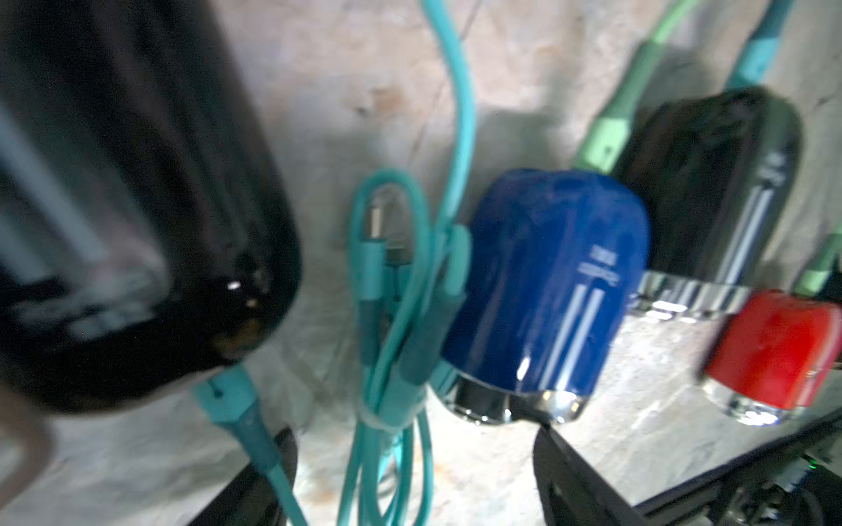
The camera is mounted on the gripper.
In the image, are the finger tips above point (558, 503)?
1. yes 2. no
1
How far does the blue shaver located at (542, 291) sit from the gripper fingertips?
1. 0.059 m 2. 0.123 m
1
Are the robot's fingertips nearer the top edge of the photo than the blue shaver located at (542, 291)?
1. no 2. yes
1
